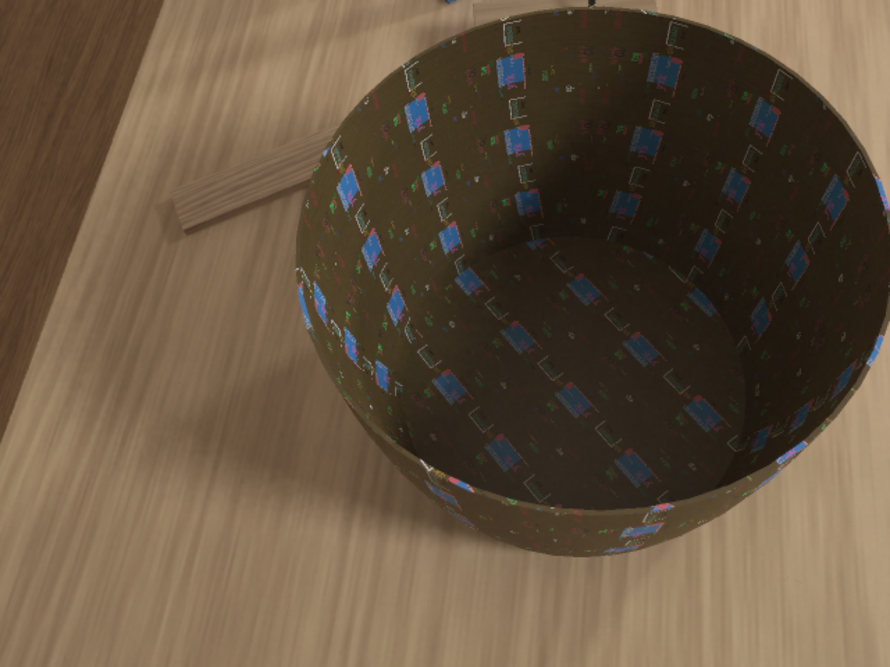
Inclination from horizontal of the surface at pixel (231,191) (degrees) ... 0
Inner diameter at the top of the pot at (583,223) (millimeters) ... 229
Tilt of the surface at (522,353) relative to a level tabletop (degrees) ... 0
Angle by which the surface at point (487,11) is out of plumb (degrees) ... 90
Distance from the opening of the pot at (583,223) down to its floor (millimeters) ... 165
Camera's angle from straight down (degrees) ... 26
